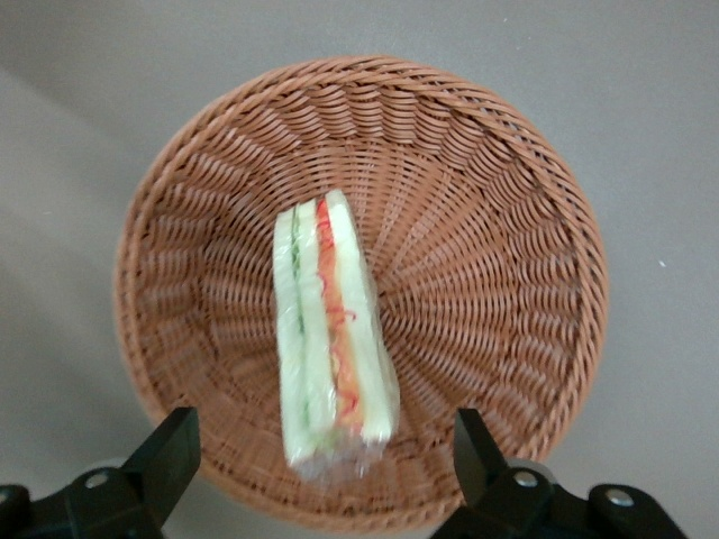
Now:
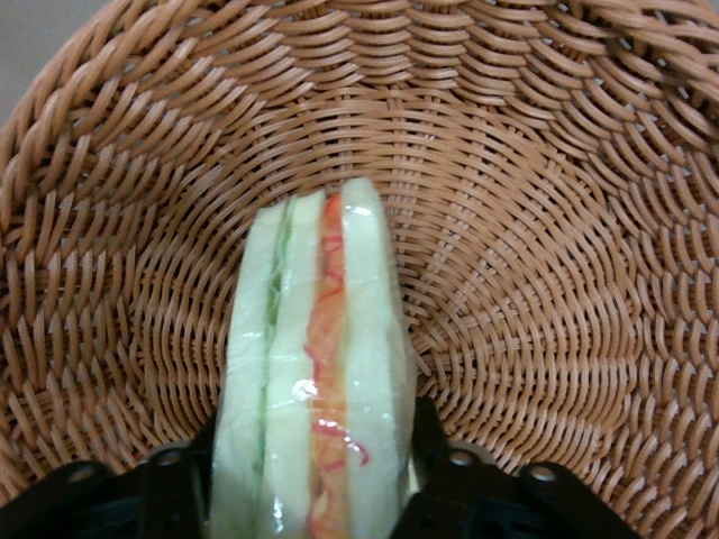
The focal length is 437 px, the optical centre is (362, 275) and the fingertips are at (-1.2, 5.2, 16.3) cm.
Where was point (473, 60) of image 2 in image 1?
[388, 122]
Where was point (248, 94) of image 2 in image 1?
[264, 151]
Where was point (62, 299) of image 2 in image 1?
[166, 277]
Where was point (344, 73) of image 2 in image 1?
[318, 133]
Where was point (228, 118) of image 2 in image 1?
[253, 165]
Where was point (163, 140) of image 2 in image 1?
[218, 181]
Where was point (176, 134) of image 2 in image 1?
[225, 177]
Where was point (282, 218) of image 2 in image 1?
[293, 216]
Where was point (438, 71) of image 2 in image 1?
[371, 128]
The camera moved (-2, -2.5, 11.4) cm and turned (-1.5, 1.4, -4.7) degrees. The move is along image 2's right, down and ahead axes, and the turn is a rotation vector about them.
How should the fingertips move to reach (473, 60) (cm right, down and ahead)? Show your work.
In image 1: (388, 122)
Lens distortion: small
Without the rotation = (388, 122) rotated by (1.5, -1.4, 4.7) degrees = (391, 112)
Shift in x = 391 − 473 = -82 px
Pixels from centre = 391 − 362 = 29 px
Depth = (focal length × move right − pixels from centre × move ahead) / shift = (437 × (-2) − 29 × 11.4) / (-82) = (-874 − 330.6) / (-82) = -1204.6 / (-82) = 14.7 cm
Right of the camera = (x − centre x) × depth / focal length = (473 − 362) × 14.7 / 437 = 3.7 cm
Down from the camera = (y − centre y) × depth / focal length = (60 − 275) × 14.7 / 437 = -7.2 cm
Offset = (right, down, depth) − fingertips = (3.7, -7.2, 14.7) − (-1.2, 5.2, 16.3) = (4.9, -12.4, -1.6) cm
Is that point where the fingertips would close? no
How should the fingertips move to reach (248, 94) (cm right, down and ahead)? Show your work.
In image 1: (264, 151)
Lens distortion: small
Without the rotation = (264, 151) rotated by (1.5, -1.4, 4.7) degrees = (263, 130)
Shift in y = 130 − 94 = 36 px
Pixels from centre = 130 − 275 = -145 px
Depth = (focal length × move down − pixels from centre × move ahead) / shift = (437 × (-2.5) − (-145) × 11.4) / 36 = (-1092.5 − (-1653)) / 36 = 560.5 / 36 = 15.6 cm
Right of the camera = (x − centre x) × depth / focal length = (248 − 362) × 15.6 / 437 = -4.1 cm
Down from the camera = (y − centre y) × depth / focal length = (94 − 275) × 15.6 / 437 = -6.5 cm
Offset = (right, down, depth) − fingertips = (-4.1, -6.5, 15.6) − (-1.2, 5.2, 16.3) = (-2.9, -11.7, -0.7) cm
Is that point where the fingertips would close? no
